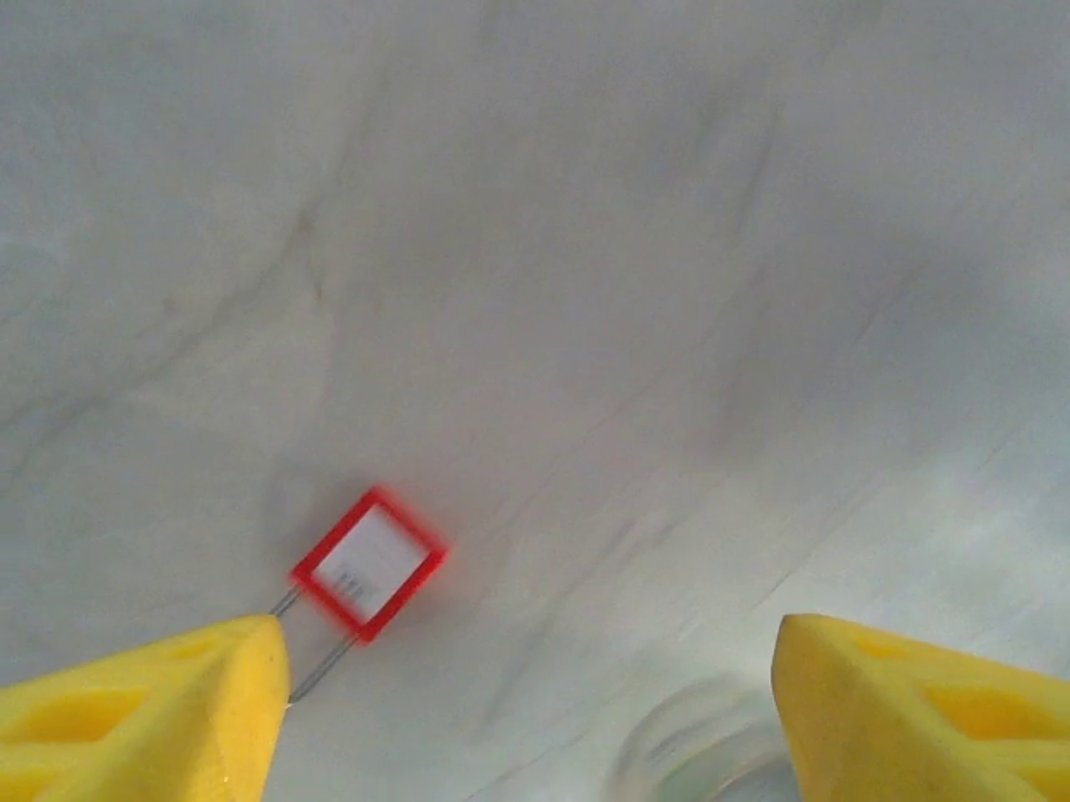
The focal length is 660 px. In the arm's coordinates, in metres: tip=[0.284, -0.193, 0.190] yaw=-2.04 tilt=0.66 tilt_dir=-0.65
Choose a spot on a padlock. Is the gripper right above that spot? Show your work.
Padlock: at (370, 562)
Going straight down, the gripper lands at: (469, 576)
Error right in the image ~ -0.037 m
Error up in the image ~ 0.007 m
Image right, in the arm's axes = (cos(yaw), sin(yaw)) = (cos(-2.04), sin(-2.04)) = (-0.452, -0.892)
Image up, in the arm's axes = (-sin(yaw), cos(yaw)) = (0.892, -0.452)
Move = error right * image right + error up * image up = -0.037 * (-0.452, -0.892) + 0.007 * (0.892, -0.452) = (0.023, 0.030) m
New position = tip + move = (0.284, -0.193) + (0.023, 0.030) = (0.307, -0.163) m
Distance to move = sqrt(0.023**2 + 0.030**2) = 0.038 m
Lined up (within 0.02 m)? 0.038 >= 0.02, so no
